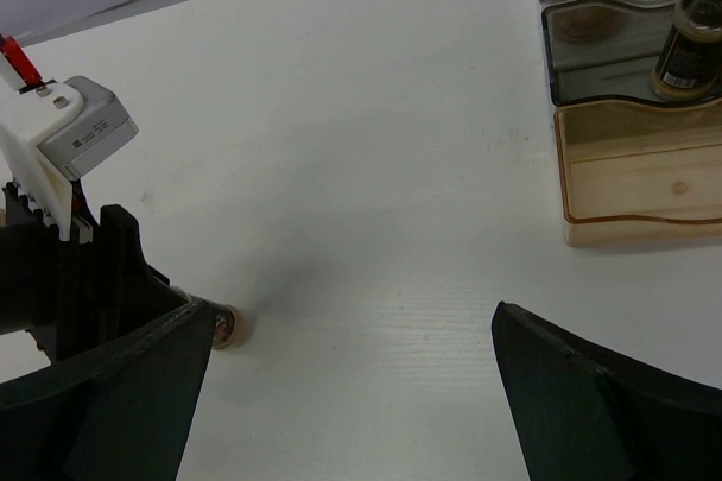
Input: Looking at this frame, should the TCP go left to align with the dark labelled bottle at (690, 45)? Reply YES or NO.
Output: NO
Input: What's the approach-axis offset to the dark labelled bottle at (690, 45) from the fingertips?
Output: 19.4 centimeters
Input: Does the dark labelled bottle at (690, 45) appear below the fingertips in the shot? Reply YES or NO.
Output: NO
